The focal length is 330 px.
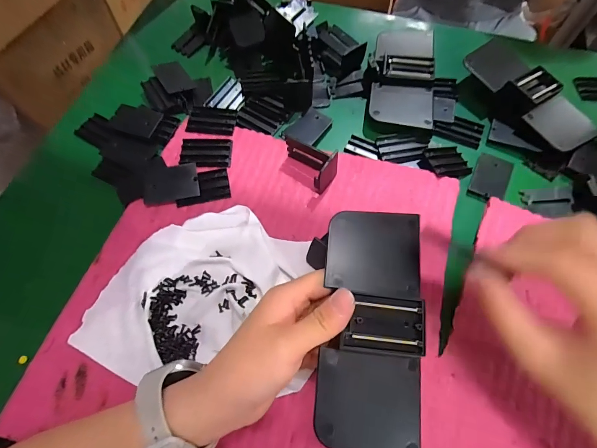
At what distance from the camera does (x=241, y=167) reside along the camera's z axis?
34.9cm

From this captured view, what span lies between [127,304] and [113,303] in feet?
0.043

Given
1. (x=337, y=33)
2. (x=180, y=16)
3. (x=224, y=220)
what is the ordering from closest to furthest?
(x=224, y=220), (x=337, y=33), (x=180, y=16)

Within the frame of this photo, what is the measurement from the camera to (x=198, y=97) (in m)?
0.391

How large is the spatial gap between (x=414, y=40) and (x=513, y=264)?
0.344 m

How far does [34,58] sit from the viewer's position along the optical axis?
3.405 ft

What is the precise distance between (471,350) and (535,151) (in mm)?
234

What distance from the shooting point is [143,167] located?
0.349m

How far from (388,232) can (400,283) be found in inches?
1.52

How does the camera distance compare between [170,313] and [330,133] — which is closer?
[170,313]

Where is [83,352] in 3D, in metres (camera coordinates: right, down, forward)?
(-0.177, 0.106, 0.270)

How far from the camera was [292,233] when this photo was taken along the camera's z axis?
1.047 ft

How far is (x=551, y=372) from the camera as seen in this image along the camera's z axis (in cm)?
17.5

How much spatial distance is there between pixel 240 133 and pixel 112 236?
16.8 cm

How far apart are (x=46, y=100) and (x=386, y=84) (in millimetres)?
1268

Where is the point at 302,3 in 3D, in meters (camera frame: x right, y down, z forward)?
(0.004, -0.271, 0.402)

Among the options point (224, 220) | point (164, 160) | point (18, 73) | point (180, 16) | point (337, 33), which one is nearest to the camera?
point (224, 220)

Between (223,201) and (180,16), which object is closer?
(223,201)

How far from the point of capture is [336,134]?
0.376m

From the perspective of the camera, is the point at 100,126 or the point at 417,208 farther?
the point at 100,126

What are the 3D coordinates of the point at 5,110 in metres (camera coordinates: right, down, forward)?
(-1.080, -0.419, 1.204)

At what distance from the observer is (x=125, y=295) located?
11.23 inches

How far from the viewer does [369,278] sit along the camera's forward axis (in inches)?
9.34
